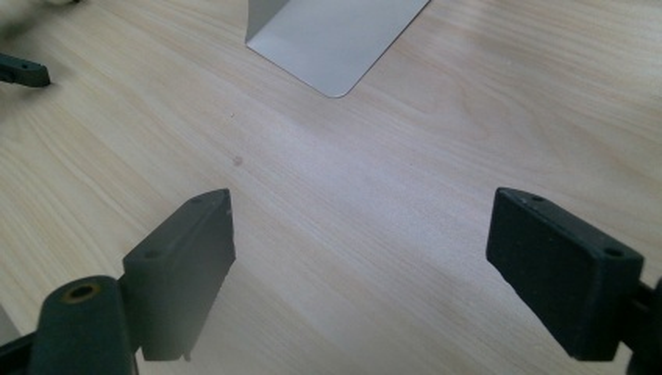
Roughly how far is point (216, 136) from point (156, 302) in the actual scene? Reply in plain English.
The 3D distance between point (216, 136) and point (156, 302) comes to 15.9 cm.
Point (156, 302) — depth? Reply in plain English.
Point (156, 302) is at a depth of 6.5 cm.
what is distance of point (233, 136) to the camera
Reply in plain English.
Looking through the camera, point (233, 136) is about 20.7 cm away.
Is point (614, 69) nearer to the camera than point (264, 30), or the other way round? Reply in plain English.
For point (264, 30) versus point (614, 69), closer to the camera is point (614, 69).
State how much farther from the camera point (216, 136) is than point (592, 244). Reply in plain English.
The camera's distance to point (216, 136) is greater than its distance to point (592, 244) by 14.3 cm.
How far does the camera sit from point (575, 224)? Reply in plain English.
Point (575, 224) is at a depth of 7.4 cm.
